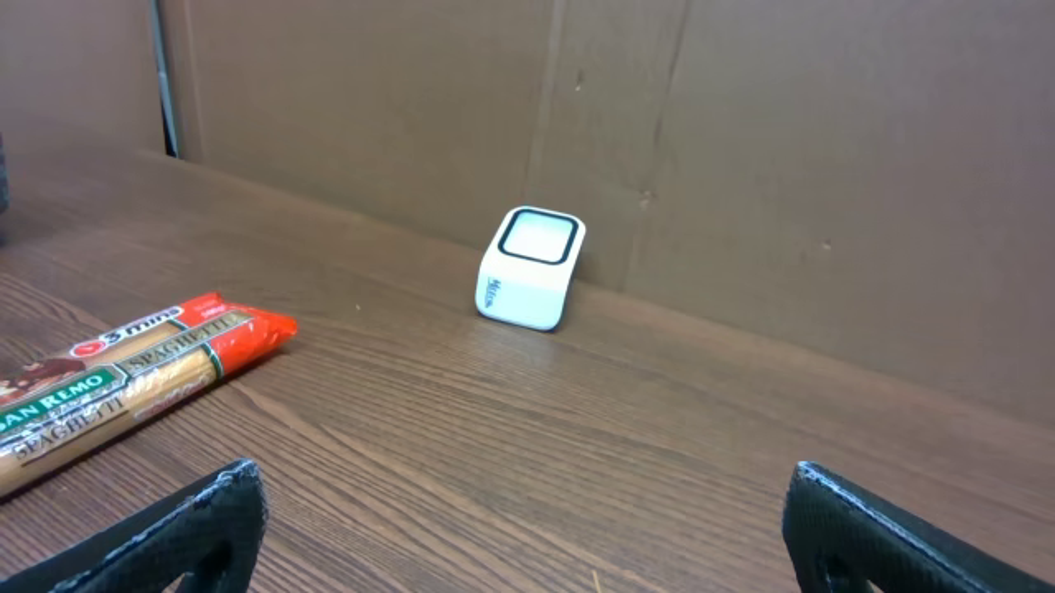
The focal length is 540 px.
> What's the scanner near (531,267)'s width in centimetres? Leave out the unit.
9.0
> What is the direct line distance between the pack near (116,387) and the scanner near (531,267) in centimetres? Leave out the unit.
33.4
> What's the distance to the scanner near (531,267) from the camera position in centimetres? Leave out the unit.
52.0
